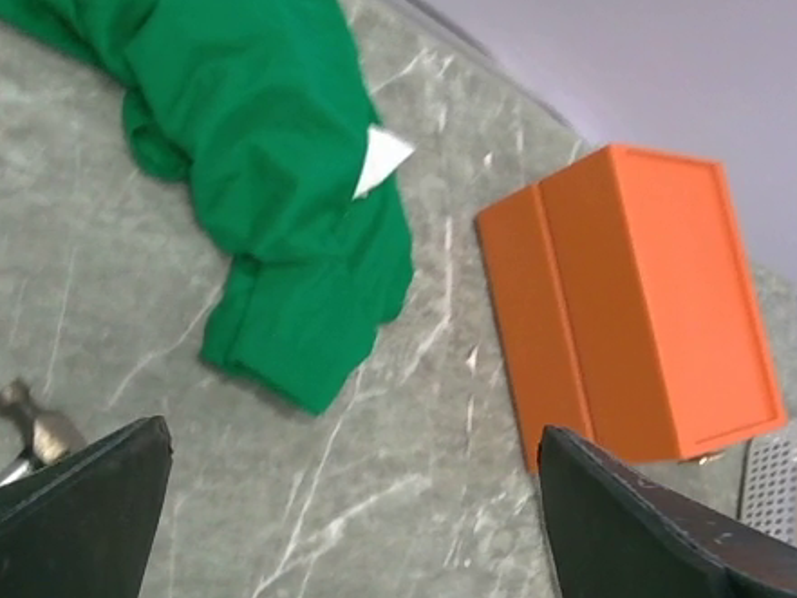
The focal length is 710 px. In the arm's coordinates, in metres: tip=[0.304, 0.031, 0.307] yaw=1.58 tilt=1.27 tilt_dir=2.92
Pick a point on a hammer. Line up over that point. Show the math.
Hammer: at (47, 432)
Spot straight below the gripper: (51, 520)
Gap right in the image ≈ -0.012 m
Gap up in the image ≈ 0.043 m
Image right, in the arm's axes = (cos(yaw), sin(yaw)) = (cos(1.58), sin(1.58)) = (-0.009, 1.000)
Image up, in the arm's axes = (-sin(yaw), cos(yaw)) = (-1.000, -0.009)
Move = gap right × image right + gap up × image up = -0.012 × (-0.009, 1.000) + 0.043 × (-1.000, -0.009) = (-0.043, -0.012) m
New position = tip + move = (0.304, 0.031) + (-0.043, -0.012) = (0.261, 0.019) m
Distance to move = √((-0.043)² + (-0.012)²) = 0.045 m
Lined up to begin with (within 0.02 m)? 0.045 ≥ 0.02, so no
